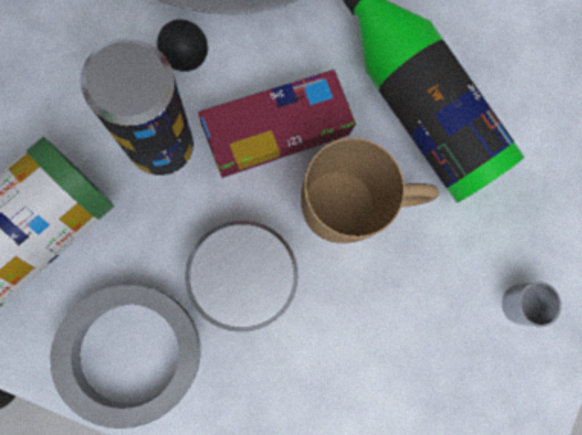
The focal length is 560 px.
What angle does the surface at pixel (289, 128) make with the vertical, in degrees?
90

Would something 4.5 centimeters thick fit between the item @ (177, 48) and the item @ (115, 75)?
No

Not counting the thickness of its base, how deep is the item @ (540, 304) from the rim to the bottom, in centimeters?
2.8

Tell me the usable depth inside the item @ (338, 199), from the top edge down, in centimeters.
7.5

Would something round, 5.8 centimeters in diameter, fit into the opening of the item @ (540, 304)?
No

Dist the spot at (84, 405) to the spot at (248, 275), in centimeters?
14.9

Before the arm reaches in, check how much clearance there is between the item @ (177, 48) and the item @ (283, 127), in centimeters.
3.9

